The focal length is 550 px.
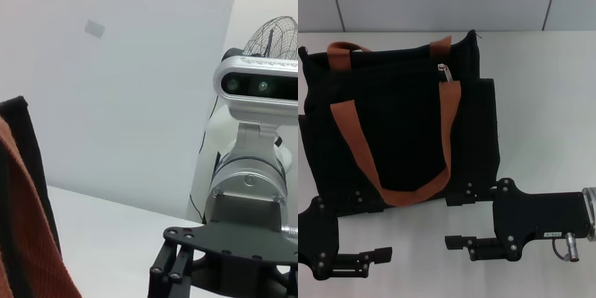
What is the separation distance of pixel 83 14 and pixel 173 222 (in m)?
0.356

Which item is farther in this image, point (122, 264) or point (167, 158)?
point (167, 158)

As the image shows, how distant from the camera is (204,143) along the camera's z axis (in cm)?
92.9

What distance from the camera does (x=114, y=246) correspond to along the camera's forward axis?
0.696 metres

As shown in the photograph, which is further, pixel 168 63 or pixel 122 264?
pixel 168 63

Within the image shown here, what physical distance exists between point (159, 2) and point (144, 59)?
0.087m

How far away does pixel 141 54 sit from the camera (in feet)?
2.822

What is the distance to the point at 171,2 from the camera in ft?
2.752

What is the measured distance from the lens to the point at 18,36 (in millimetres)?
882

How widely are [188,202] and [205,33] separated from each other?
292 millimetres

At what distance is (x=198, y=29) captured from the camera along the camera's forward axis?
2.758ft

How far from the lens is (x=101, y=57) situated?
0.870m

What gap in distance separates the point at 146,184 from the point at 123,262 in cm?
26.3

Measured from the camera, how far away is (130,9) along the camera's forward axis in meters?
0.849

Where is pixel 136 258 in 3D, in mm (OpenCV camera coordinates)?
(-16, 134, 669)

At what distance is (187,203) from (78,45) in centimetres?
30.9

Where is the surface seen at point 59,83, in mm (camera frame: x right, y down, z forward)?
(-146, -108, 887)

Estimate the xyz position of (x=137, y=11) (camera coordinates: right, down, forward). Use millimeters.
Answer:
(-18, -212, 848)

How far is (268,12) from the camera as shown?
2104mm

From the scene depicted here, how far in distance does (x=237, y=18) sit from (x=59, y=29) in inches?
54.28

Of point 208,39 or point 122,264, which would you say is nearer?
point 122,264

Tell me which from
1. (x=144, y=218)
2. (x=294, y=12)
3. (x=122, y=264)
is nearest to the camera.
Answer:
(x=122, y=264)

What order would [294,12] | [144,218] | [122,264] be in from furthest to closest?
[294,12] > [144,218] > [122,264]
